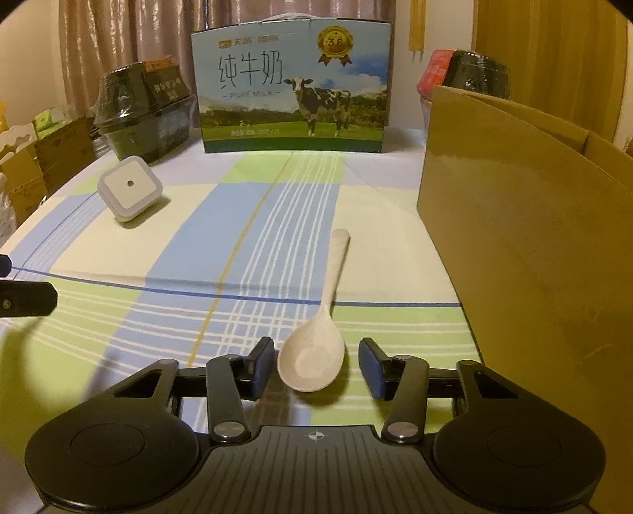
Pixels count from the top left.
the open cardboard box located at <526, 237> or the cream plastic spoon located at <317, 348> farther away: the cream plastic spoon
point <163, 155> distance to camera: 0.426 meters
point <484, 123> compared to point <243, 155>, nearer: point <484, 123>
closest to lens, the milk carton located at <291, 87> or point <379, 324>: point <379, 324>
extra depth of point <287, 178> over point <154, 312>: 0.149 meters
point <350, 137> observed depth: 0.388 meters
